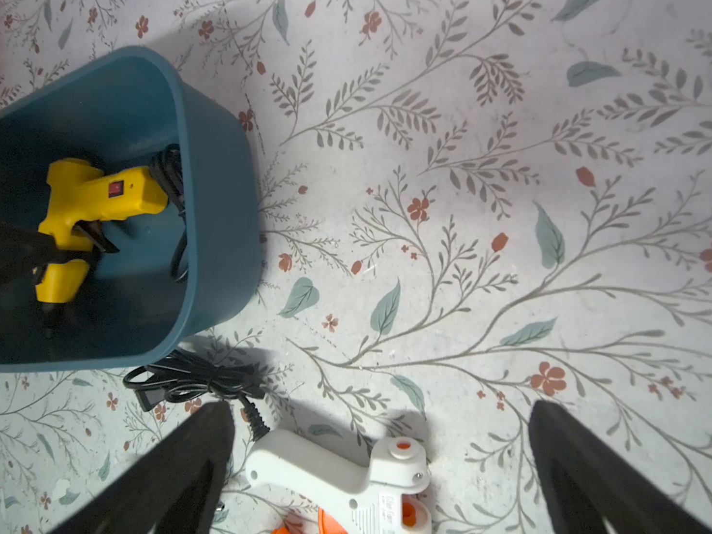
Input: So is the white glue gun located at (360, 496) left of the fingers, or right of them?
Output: left
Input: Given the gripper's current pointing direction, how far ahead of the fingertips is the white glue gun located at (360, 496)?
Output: roughly 3.6 cm
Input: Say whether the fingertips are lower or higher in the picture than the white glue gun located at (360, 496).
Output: higher
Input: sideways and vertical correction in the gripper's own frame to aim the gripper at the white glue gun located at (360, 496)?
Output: 1.2 cm to the left; 10.7 cm down
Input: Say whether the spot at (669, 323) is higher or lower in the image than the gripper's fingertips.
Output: higher
